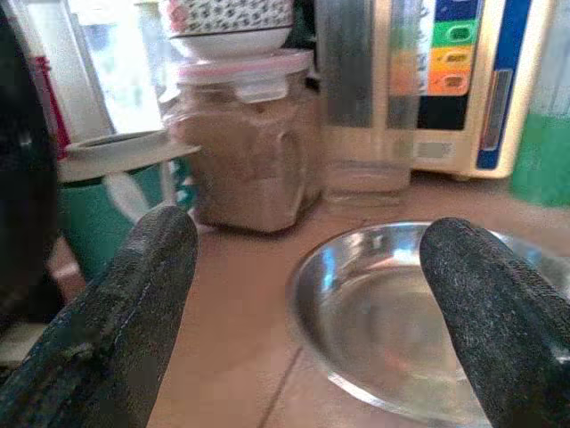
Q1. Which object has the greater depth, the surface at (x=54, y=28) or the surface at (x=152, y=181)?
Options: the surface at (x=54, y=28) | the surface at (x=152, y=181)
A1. the surface at (x=54, y=28)

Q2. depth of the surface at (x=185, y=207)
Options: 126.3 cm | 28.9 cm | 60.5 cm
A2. 28.9 cm

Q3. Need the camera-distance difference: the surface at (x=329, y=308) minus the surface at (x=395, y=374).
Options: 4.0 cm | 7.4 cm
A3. 4.0 cm

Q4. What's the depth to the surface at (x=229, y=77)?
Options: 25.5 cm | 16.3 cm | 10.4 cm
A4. 25.5 cm

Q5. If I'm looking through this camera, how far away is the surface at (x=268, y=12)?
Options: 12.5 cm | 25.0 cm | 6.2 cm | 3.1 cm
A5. 25.0 cm

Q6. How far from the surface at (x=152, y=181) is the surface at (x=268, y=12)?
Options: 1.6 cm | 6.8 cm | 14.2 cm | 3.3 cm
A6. 14.2 cm

